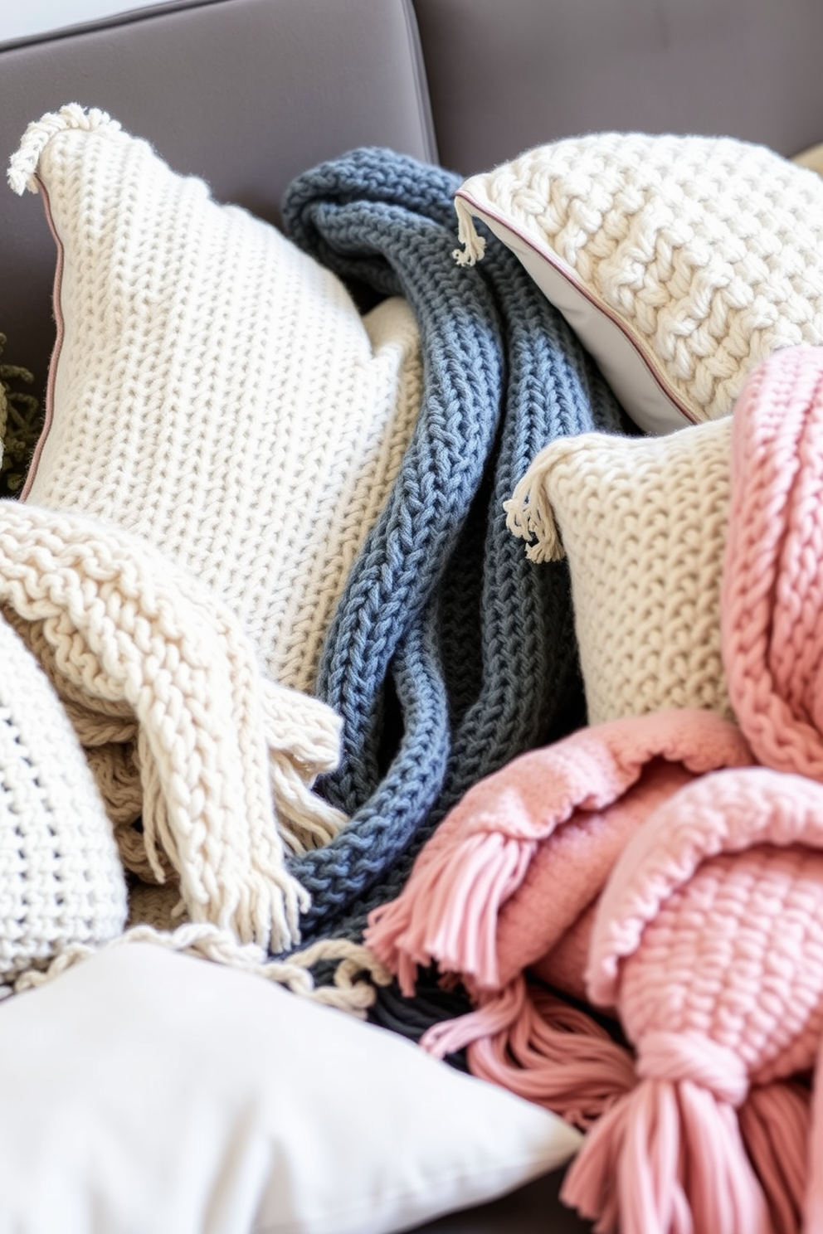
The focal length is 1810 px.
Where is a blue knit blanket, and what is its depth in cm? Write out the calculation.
Location: (438, 531)
Endpoints: (358, 932), (457, 179)
Size in the image = √((457 - 358)² + (932 - 179)²) = 759 px
Actual size ≈ 59.3 cm
Depth = focal length × actual size / size in the image = 1810 × 59.3 / 759 = 141.4 cm
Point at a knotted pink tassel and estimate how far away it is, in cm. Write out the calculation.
Location: (538, 1051)
Endpoints: (435, 1024), (630, 1086)
Size in the image = √((630 - 435)² + (1086 - 1024)²) = 205 px
Actual size ≈ 12.5 cm
Depth = focal length × actual size / size in the image = 1810 × 12.5 / 205 = 110.4 cm
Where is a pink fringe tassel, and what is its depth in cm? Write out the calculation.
Location: (452, 910)
Endpoints: (392, 969), (534, 841)
Size in the image = √((534 - 392)² + (969 - 841)²) = 191 px
Actual size ≈ 11.8 cm
Depth = focal length × actual size / size in the image = 1810 × 11.8 / 191 = 111.8 cm
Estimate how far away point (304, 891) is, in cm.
123.2
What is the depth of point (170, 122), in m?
1.658
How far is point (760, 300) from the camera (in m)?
1.389
